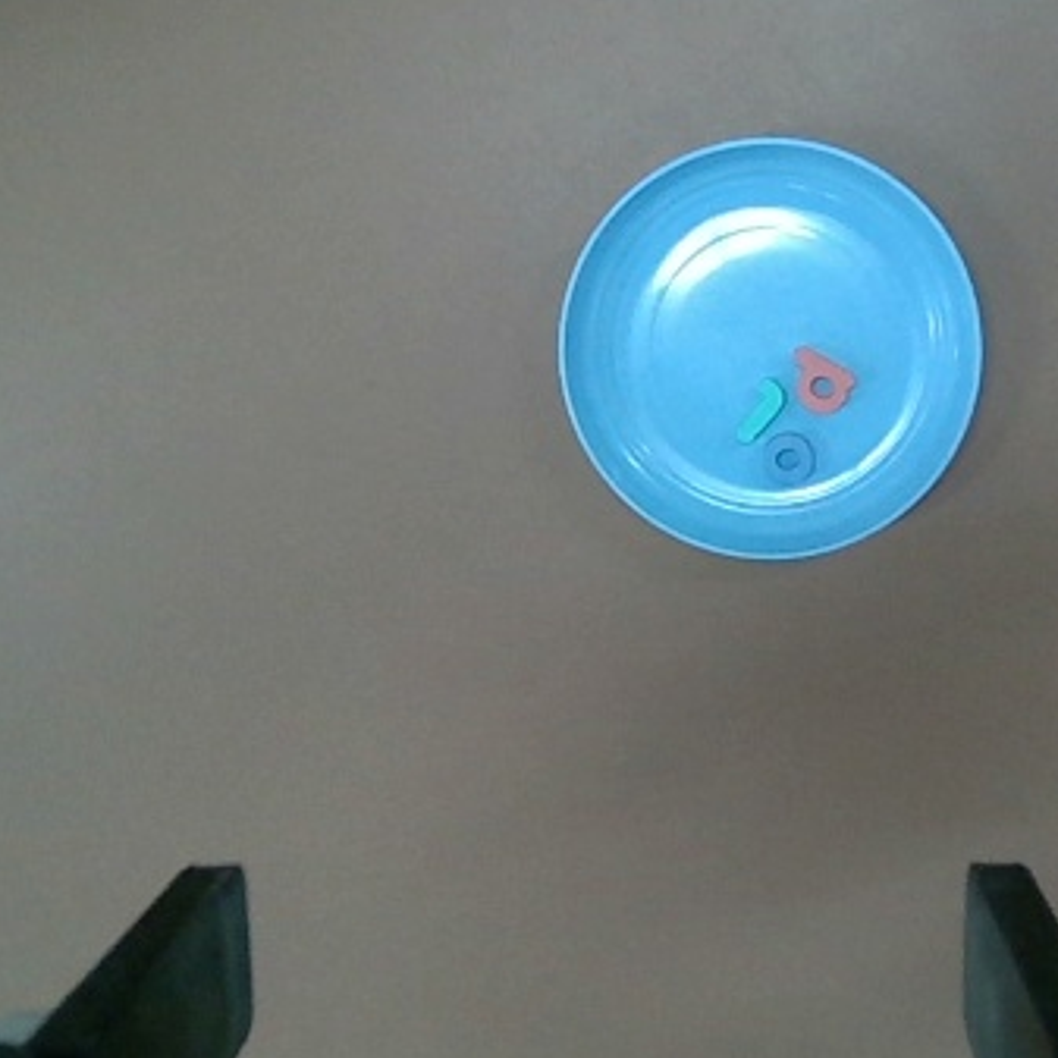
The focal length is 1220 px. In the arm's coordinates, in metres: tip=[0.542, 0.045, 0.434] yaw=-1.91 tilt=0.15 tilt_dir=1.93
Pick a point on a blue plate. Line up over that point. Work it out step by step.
Blue plate: at (773, 346)
Going straight down, the gripper lands at: (773, 391)
Offset right in the picture ≈ 0.000 m
Offset up in the picture ≈ 0.021 m
Picture right, in the arm's axes = (cos(yaw), sin(yaw)) = (cos(-1.91), sin(-1.91)) = (-0.333, -0.943)
Picture up, in the arm's axes = (-sin(yaw), cos(yaw)) = (0.943, -0.333)
Move = offset right * picture right + offset up * picture up = 0.000 * (-0.333, -0.943) + 0.021 * (0.943, -0.333) = (0.020, -0.007) m
Goal = tip + move = (0.542, 0.045) + (0.020, -0.007) = (0.562, 0.038) m
Distance to move = sqrt(0.020^2 + (-0.007)^2) = 0.021 m
Lined up before moving (within 0.02 m)? 0.021 >= 0.02, so no
